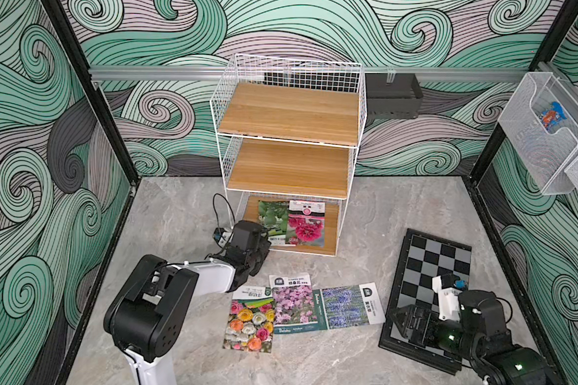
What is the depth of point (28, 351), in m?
0.78
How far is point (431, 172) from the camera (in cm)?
127.4
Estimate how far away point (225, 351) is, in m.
0.86
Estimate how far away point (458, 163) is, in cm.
124.7
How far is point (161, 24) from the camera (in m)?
0.88
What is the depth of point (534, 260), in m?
0.99
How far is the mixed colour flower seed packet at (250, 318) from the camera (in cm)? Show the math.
Real span ≈ 11.8 cm
Opposite edges: (226, 318), (273, 319)
Span in pixels = √((273 - 226)² + (319 - 318)²) = 47 px
Focal length ≈ 360 px
Depth = focal length × real span / span in pixels = 360 × 11.8 / 47 = 90.4 cm
